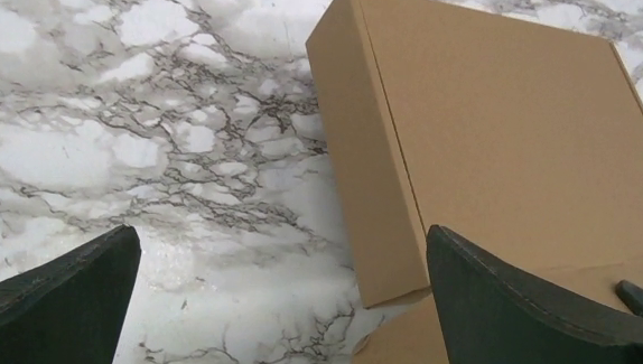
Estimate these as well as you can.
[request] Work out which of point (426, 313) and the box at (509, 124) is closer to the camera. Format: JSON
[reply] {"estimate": "point (426, 313)"}
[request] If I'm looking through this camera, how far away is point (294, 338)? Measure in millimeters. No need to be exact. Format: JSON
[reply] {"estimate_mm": 339}
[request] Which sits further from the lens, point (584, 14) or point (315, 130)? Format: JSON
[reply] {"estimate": "point (584, 14)"}
